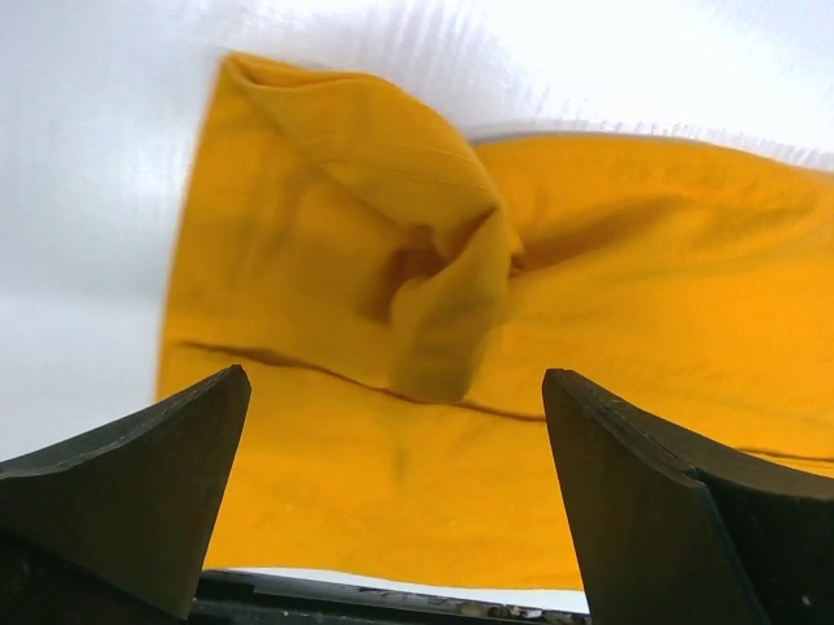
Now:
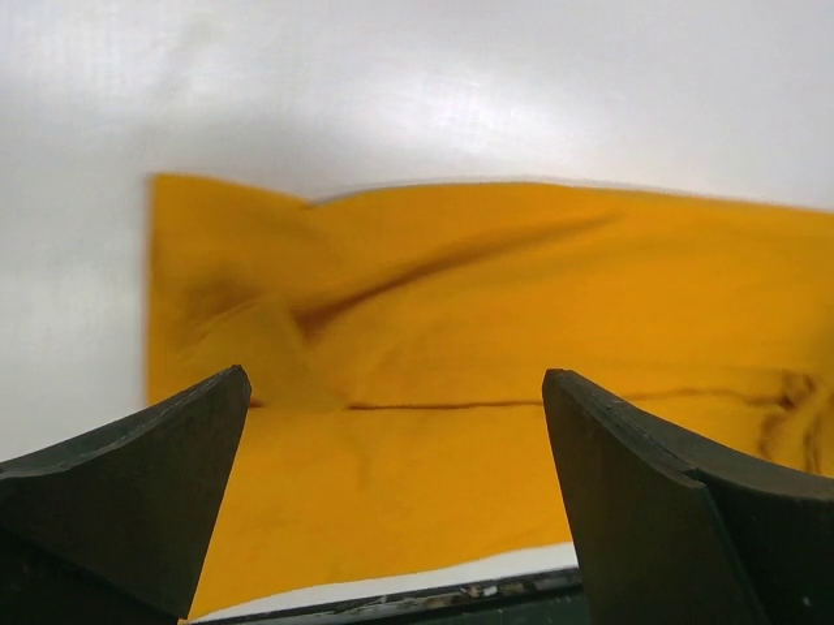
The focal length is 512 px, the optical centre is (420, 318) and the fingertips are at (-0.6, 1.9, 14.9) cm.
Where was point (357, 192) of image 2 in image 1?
[515, 132]
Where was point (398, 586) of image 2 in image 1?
[420, 590]
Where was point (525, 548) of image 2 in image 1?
[579, 591]
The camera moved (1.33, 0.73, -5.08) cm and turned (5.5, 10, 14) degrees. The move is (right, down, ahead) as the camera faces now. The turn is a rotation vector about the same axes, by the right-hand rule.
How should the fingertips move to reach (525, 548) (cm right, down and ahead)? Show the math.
In image 1: (579, 591)
Lens distortion: small
Without the rotation = (579, 591) rotated by (-5.5, -10, -14) degrees = (558, 604)
Shift in y = 604 − 548 = 56 px
Pixels from centre = 604 − 318 = 286 px
Depth = (focal length × move down − pixels from centre × move ahead) ÷ shift = (512 × 0.73 − 286 × (-5.08)) ÷ 56 = (373.76 − (-1452.88)) ÷ 56 = 1826.64 ÷ 56 = 32.6 cm
Right of the camera ≈ 6.8 cm
Down from the camera ≈ 14.7 cm
From the fingertips = (right, down, depth) − fingertips = (6.8, 14.7, 32.6) − (-0.6, 1.9, 14.9) = (7.4, 12.8, 17.7) cm
Would closing now pinch that exact spot? no
